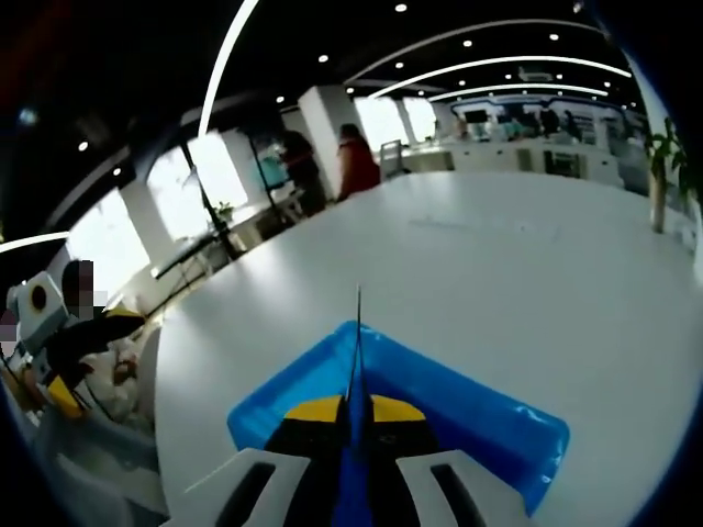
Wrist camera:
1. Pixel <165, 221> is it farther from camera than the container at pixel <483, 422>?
Yes.
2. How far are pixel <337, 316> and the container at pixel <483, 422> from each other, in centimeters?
About 20.6 centimeters.
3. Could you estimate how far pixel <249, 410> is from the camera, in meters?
About 0.130 meters.
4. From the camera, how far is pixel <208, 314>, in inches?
About 16.0 inches.
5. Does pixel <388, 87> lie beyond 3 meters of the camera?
Yes.
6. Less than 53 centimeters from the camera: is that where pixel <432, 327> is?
Yes.
